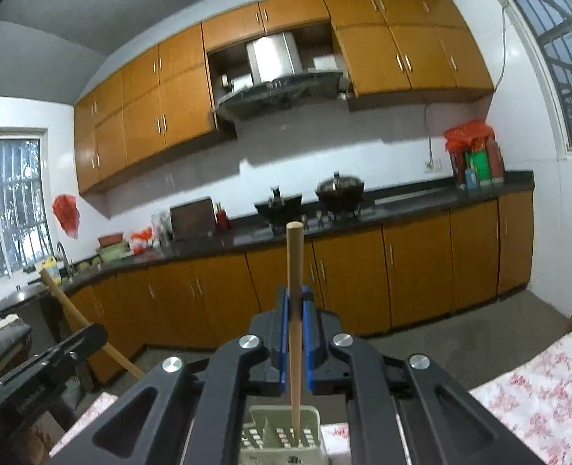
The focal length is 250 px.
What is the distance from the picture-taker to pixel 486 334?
1012 mm

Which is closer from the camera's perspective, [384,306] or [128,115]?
[384,306]

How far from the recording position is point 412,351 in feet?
3.833

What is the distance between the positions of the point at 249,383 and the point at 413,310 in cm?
153.3

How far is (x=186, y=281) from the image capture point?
148.9cm

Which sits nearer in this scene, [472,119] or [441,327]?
[441,327]

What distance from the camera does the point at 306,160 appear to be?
179.3 cm

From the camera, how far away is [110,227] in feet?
7.261

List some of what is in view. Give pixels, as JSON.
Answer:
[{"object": "holder", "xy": [272, 450]}, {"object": "floral cloth", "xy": [559, 389]}]

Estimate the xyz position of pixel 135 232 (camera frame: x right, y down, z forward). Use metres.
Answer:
(-1.430, 0.004, 2.057)

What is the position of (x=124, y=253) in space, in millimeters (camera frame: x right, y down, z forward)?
(-1514, 197, 1975)

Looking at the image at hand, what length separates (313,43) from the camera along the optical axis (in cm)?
152.1

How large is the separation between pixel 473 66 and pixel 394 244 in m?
1.474

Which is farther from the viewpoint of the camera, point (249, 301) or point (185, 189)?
point (185, 189)

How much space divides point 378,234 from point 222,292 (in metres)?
0.966

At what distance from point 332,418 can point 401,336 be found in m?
0.714

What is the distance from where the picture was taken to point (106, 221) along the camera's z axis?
2.166 meters

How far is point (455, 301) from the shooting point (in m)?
1.259
